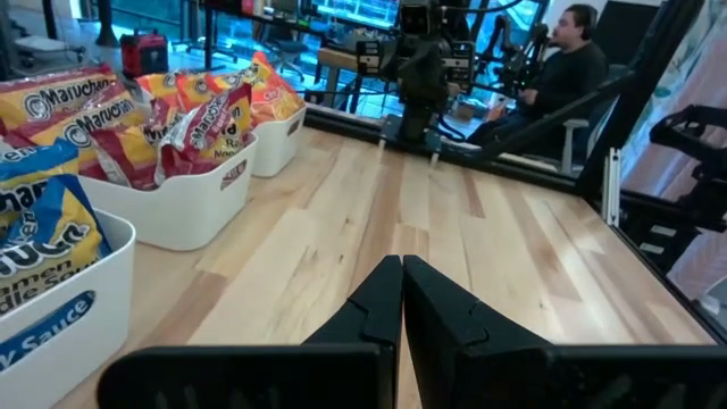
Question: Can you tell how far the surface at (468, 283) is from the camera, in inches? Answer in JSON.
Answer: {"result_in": 16.3}

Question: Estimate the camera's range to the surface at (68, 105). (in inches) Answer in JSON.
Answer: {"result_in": 13.2}

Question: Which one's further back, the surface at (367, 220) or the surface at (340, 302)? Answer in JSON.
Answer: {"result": "surface at (367, 220)"}

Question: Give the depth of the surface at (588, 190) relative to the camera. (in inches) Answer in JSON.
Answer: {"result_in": 31.4}

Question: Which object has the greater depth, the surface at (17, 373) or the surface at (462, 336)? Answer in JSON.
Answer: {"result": "surface at (17, 373)"}

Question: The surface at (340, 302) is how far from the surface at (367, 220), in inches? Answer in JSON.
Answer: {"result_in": 6.6}

